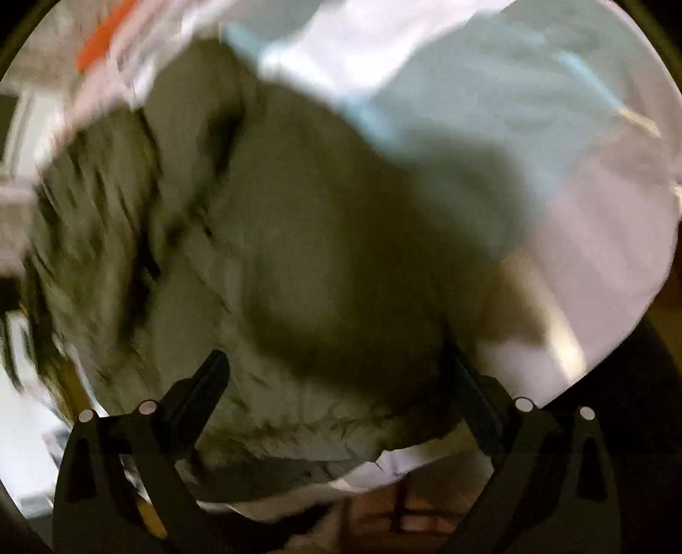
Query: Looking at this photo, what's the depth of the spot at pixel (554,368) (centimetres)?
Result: 11.2
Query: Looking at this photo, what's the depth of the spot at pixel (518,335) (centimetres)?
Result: 12.2
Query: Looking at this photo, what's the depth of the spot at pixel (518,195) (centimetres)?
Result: 11.9
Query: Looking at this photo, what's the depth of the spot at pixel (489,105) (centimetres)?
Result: 12.0
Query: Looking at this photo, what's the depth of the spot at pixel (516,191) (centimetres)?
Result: 12.0
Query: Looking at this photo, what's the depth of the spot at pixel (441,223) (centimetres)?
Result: 13.2
